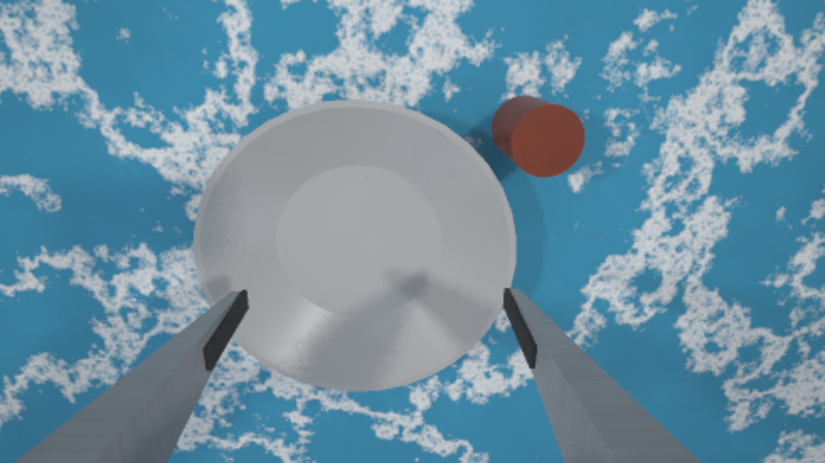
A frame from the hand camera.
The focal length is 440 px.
Operator: Give the straight-line distance between the cylinder seen at 537,135 and the tool tip. Answer in a sentence.
Robot: Measured at the fingertips, my distance to the cylinder seen at 537,135 is 0.088 metres.
Operator: Give the straight-line distance between the plate seen at 356,244 and the tool tip. Answer in a sentence.
Robot: Measured at the fingertips, my distance to the plate seen at 356,244 is 0.060 metres.
Operator: Give the straight-line distance between the spot at pixel 455,160 and the tool tip. Answer in a sentence.
Robot: Measured at the fingertips, my distance to the spot at pixel 455,160 is 0.069 metres.
